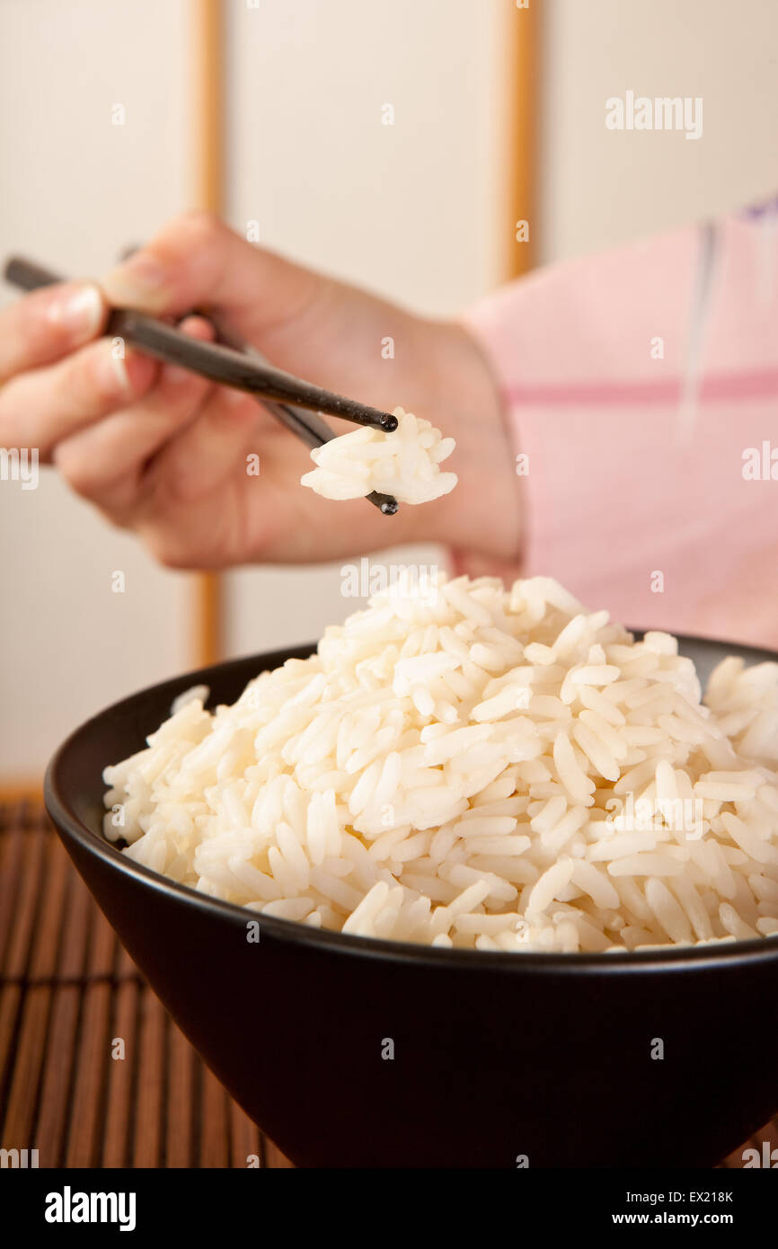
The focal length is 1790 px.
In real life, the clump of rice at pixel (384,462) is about 2.7 cm long.
